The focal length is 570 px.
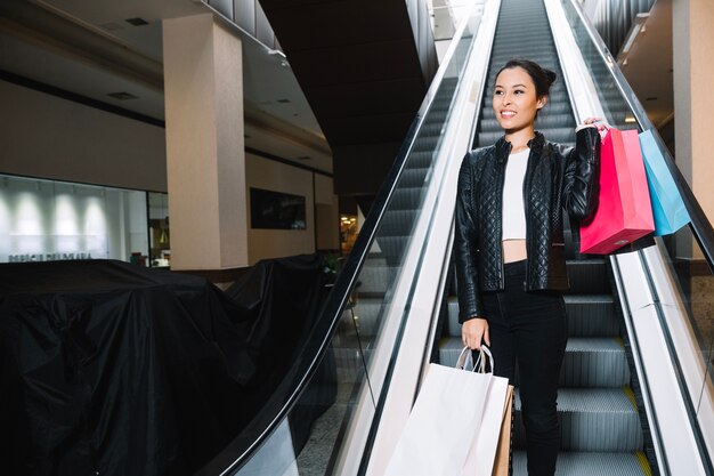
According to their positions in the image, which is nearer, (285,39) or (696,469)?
(696,469)

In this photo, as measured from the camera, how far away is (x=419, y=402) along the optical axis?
68.2 inches

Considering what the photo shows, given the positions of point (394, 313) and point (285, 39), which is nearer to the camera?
point (394, 313)

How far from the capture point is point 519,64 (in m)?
2.05

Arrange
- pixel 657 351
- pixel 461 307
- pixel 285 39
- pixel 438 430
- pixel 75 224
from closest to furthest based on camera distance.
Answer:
pixel 438 430 < pixel 461 307 < pixel 657 351 < pixel 285 39 < pixel 75 224

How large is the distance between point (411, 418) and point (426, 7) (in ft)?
29.5

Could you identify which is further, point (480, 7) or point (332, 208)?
point (332, 208)

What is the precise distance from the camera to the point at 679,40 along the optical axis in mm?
6602

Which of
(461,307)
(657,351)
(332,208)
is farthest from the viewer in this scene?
(332,208)

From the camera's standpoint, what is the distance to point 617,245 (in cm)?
185

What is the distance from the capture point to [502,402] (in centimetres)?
164

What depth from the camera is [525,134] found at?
2.09 meters

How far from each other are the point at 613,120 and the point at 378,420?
9.82 feet

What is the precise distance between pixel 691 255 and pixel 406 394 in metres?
1.33

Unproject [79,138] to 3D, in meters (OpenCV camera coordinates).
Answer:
(-4.77, -1.71, 9.73)

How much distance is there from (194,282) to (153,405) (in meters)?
1.14

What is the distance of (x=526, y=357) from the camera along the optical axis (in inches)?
79.6

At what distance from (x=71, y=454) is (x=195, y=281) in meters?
1.52

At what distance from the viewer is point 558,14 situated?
32.2 ft

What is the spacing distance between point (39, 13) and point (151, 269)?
4755mm

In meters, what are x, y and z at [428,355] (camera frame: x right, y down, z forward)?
(0.36, 0.60, 2.88)

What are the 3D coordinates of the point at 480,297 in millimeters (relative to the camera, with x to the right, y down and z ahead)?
(454, 217, 2076)

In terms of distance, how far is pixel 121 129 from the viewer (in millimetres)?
10789
